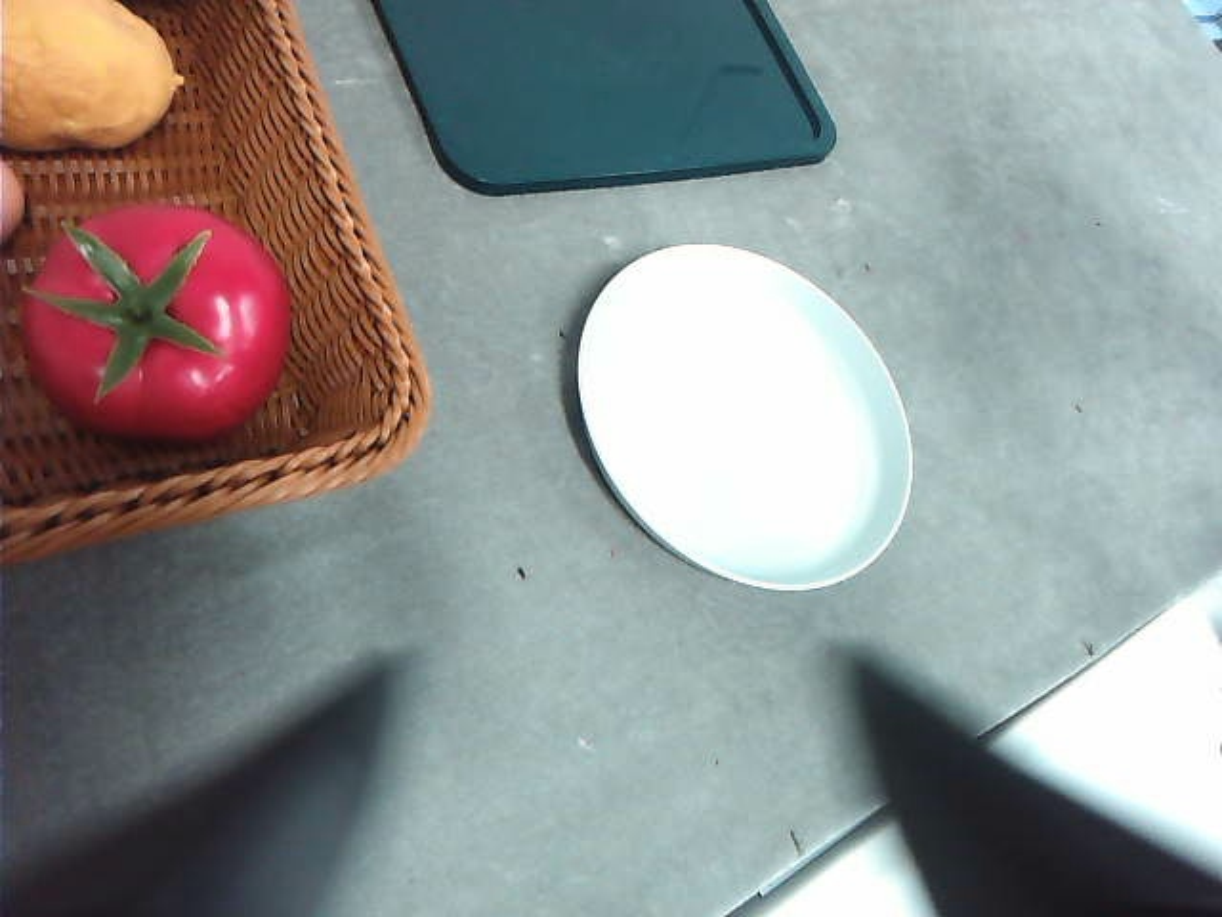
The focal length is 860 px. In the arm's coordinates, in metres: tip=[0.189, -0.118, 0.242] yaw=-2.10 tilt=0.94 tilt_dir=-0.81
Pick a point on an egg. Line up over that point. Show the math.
Egg: at (10, 190)
Going straight down, the gripper lands at: (403, 848)
Error right in the picture ≈ -0.167 m
Error up in the picture ≈ 0.197 m
Picture right, in the arm's axes = (cos(yaw), sin(yaw)) = (cos(-2.10), sin(-2.10)) = (-0.505, -0.863)
Picture up, in the arm's axes = (-sin(yaw), cos(yaw)) = (0.863, -0.505)
Move = error right × picture right + error up × picture up = -0.167 × (-0.505, -0.863) + 0.197 × (0.863, -0.505) = (0.254, 0.045) m
New position = tip + move = (0.189, -0.118) + (0.254, 0.045) = (0.443, -0.073) m
Length of the move = √(0.254² + 0.045²) = 0.258 m
Lined up before the move (within 0.02 m)? 0.258 ≥ 0.02, so no
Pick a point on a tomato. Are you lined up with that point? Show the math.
Tomato: at (155, 310)
Going straight down, the gripper lands at: (403, 848)
Error right in the picture ≈ -0.103 m
Error up in the picture ≈ 0.135 m
Picture right, in the arm's axes = (cos(yaw), sin(yaw)) = (cos(-2.10), sin(-2.10)) = (-0.505, -0.863)
Picture up, in the arm's axes = (-sin(yaw), cos(yaw)) = (0.863, -0.505)
Move = error right × picture right + error up × picture up = -0.103 × (-0.505, -0.863) + 0.135 × (0.863, -0.505) = (0.169, 0.021) m
New position = tip + move = (0.189, -0.118) + (0.169, 0.021) = (0.358, -0.097) m
Length of the move = √(0.169² + 0.021²) = 0.170 m
Lined up (within 0.02 m)? 0.170 ≥ 0.02, so no
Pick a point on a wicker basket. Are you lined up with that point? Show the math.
Wicker basket: at (243, 148)
Going straight down, the gripper lands at: (403, 848)
Error right in the picture ≈ -0.103 m
Error up in the picture ≈ 0.257 m
Picture right, in the arm's axes = (cos(yaw), sin(yaw)) = (cos(-2.10), sin(-2.10)) = (-0.505, -0.863)
Picture up, in the arm's axes = (-sin(yaw), cos(yaw)) = (0.863, -0.505)
Move = error right × picture right + error up × picture up = -0.103 × (-0.505, -0.863) + 0.257 × (0.863, -0.505) = (0.274, -0.041) m
New position = tip + move = (0.189, -0.118) + (0.274, -0.041) = (0.463, -0.159) m
Length of the move = √(0.274² + (-0.041)²) = 0.277 m
Lined up (within 0.02 m)? 0.277 ≥ 0.02, so no
